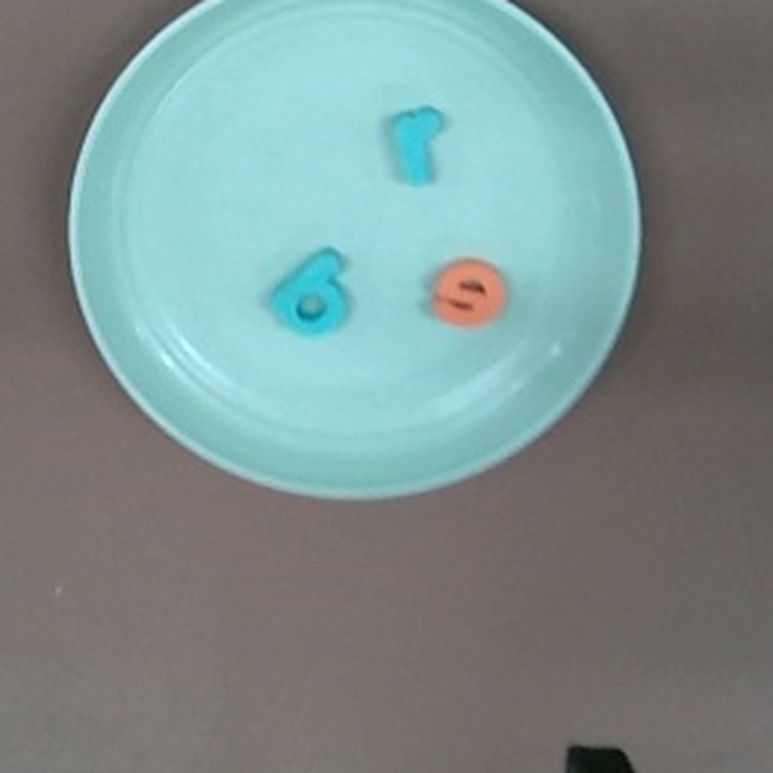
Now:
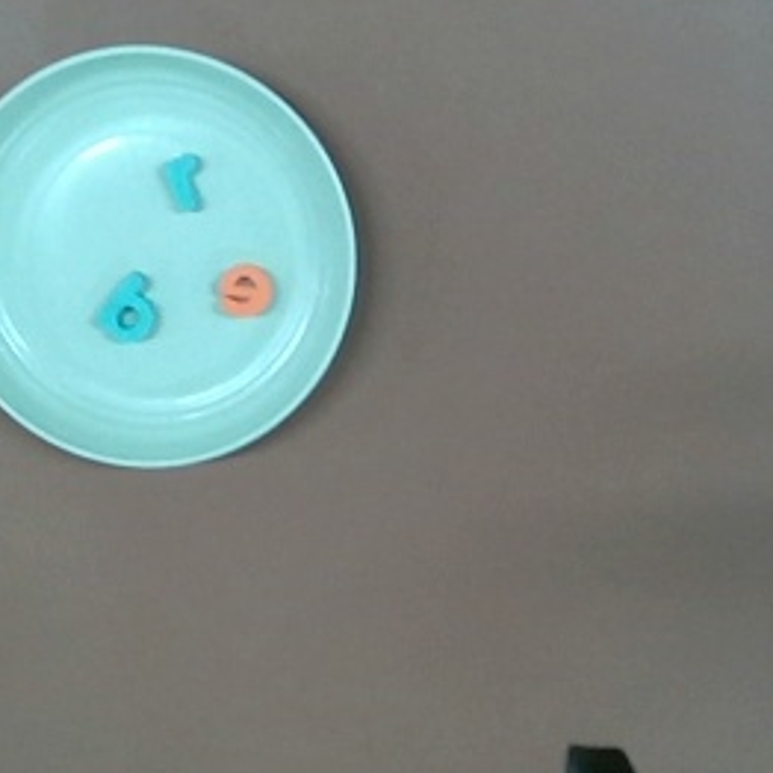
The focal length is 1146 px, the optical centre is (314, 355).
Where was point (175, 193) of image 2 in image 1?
[401, 156]
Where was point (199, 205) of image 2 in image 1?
[429, 175]
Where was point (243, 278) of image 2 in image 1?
[472, 280]
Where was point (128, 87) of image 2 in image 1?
[363, 4]
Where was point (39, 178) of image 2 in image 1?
[219, 109]
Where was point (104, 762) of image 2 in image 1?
[196, 761]
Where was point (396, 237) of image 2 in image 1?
[678, 250]
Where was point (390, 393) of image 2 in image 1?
[620, 433]
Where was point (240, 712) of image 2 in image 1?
[360, 735]
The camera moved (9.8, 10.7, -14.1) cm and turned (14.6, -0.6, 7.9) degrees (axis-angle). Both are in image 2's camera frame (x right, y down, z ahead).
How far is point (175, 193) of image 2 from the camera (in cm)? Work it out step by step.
In image 1: (401, 156)
Lens distortion: small
Without the rotation = (401, 156) rotated by (-14.6, 0.6, -7.9) degrees = (404, 438)
Parallax in y = 438 - 193 = 245 px
Pixels from centre = 438 - 355 = 83 px
Depth = (focal length * move down - pixels from centre * move ahead) / parallax = (1146 * 10.7 - 83 * (-14.1)) / 245 = (12262.2 - (-1170.3)) / 245 = 13432.5 / 245 = 54.8 cm
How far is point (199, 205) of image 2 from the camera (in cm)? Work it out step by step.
In image 1: (429, 175)
Lens distortion: small
Without the rotation = (429, 175) rotated by (-14.6, 0.6, -7.9) degrees = (435, 453)
Parallax in y = 453 - 205 = 248 px
Pixels from centre = 453 - 355 = 98 px
Depth = (focal length * move down - pixels from centre * move ahead) / parallax = (1146 * 10.7 - 98 * (-14.1)) / 248 = (12262.2 - (-1381.8)) / 248 = 13644 / 248 = 55.0 cm
